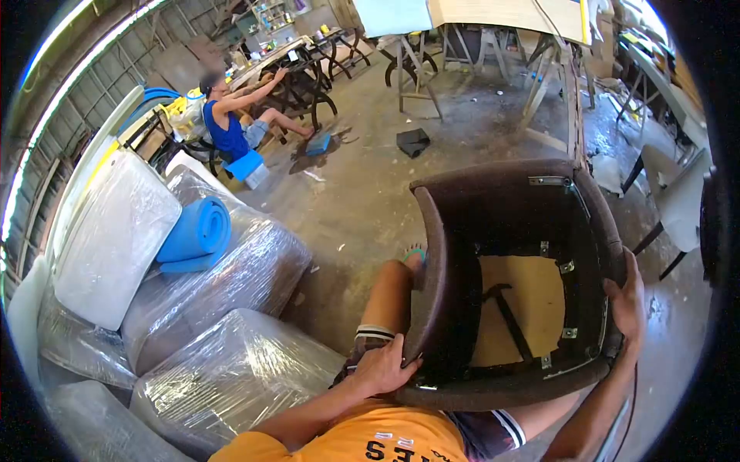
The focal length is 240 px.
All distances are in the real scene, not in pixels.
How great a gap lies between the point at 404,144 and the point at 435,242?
1269mm

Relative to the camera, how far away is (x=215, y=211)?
88.1 cm

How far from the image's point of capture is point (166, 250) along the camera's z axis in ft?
2.540

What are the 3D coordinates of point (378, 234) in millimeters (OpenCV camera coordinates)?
(101, 38, 1264)

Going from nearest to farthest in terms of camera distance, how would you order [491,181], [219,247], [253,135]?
[491,181] < [219,247] < [253,135]

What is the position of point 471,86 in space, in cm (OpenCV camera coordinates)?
(115.8, -145.1, 193.0)

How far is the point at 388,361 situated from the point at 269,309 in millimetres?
904

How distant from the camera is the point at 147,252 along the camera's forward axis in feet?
2.197

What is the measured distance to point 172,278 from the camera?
2.500ft

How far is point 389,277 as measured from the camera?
630 mm

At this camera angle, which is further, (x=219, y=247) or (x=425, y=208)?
(x=219, y=247)

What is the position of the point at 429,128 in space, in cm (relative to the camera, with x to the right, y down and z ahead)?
(52.0, -72.9, 158.9)

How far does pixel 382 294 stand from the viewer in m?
0.591

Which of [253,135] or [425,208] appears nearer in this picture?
[425,208]

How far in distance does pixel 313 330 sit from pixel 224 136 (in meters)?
1.536

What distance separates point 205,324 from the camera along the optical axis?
0.758 m

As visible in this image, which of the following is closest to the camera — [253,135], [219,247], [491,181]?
[491,181]

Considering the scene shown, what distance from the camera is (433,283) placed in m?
0.437

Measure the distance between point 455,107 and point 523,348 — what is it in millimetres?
1796

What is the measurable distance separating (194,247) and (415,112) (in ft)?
5.909

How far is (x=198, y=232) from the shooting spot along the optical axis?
31.69 inches

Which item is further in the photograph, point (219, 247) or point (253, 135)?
point (253, 135)

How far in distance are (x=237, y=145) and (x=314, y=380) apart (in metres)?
1.719
